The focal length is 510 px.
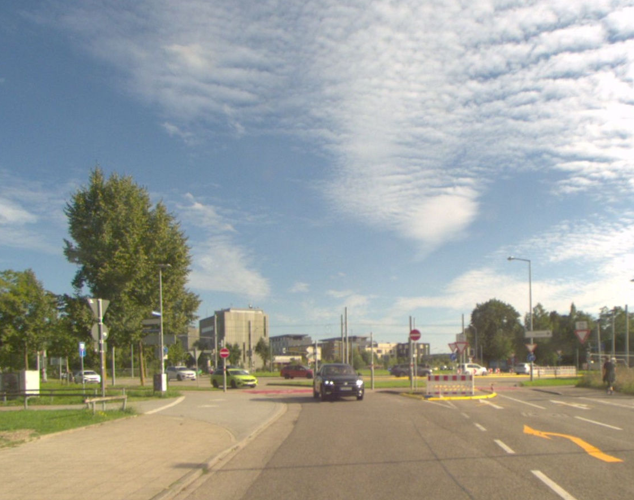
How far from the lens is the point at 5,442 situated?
33.9 feet

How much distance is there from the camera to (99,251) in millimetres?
27440

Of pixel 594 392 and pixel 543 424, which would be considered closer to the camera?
pixel 543 424

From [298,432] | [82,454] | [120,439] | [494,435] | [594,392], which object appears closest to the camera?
[82,454]

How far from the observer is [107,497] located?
6267 millimetres

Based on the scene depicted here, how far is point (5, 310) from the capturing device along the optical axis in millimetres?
50490

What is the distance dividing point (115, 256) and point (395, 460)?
24029 millimetres

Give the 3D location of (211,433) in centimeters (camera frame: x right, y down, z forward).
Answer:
(-261, 457, 1247)

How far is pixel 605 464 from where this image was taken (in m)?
7.06

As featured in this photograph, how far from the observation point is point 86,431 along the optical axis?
1249 centimetres

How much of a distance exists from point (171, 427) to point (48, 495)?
743 cm

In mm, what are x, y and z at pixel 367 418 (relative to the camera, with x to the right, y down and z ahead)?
(1601, 5125, 15031)

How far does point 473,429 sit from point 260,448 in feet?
17.0

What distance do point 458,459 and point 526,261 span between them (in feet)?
115

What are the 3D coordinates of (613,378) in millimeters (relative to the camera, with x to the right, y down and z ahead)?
(13745, 5773, 21978)

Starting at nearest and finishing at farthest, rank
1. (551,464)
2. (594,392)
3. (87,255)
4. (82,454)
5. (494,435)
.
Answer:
(551,464)
(82,454)
(494,435)
(594,392)
(87,255)

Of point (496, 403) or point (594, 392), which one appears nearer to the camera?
point (496, 403)

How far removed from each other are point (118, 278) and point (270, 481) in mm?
22177

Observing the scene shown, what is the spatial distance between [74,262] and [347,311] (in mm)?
41493

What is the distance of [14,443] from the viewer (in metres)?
10.3

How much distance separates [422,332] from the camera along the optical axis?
25725 millimetres

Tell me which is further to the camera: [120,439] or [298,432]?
[298,432]

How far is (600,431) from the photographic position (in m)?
10.7
